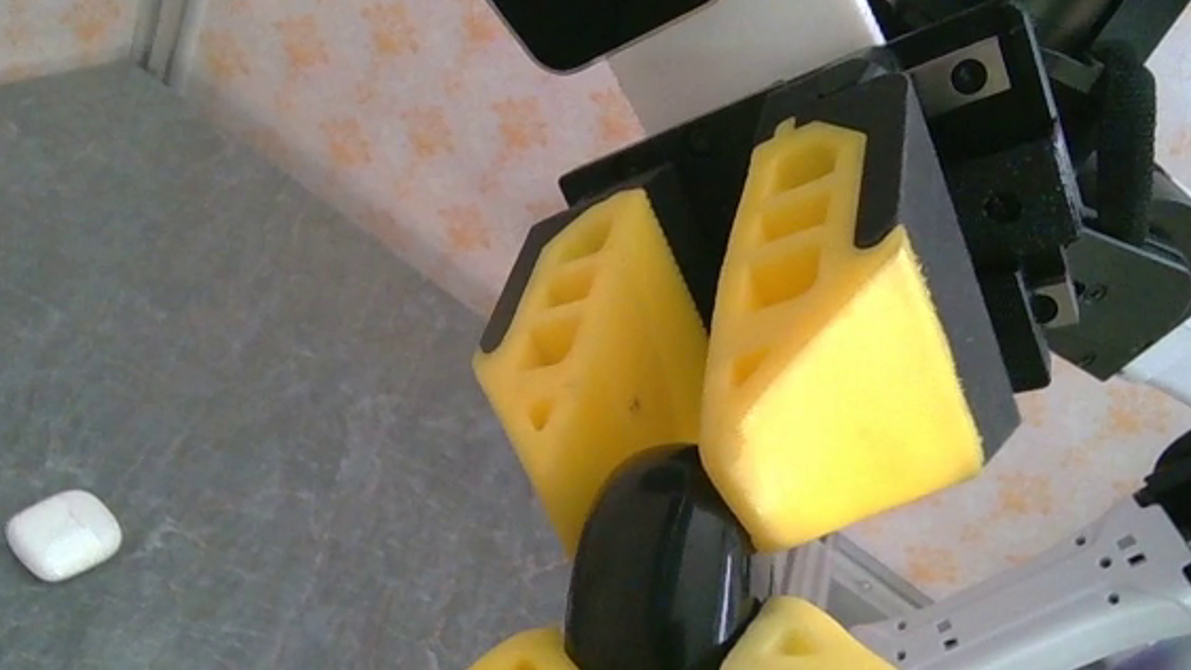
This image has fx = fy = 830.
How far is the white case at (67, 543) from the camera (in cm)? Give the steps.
Actual span ≈ 4.4 cm
Opposite edges: (46, 500), (82, 572)
Span in the image = √((82 − 46)² + (572 − 500)²) = 80 px
Distance from the camera = focal length × actual span / span in the image = 830 × 4.4 / 80 = 45.7 cm
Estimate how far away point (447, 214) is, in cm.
80.4
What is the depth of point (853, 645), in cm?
7.9
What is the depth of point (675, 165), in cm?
16.0
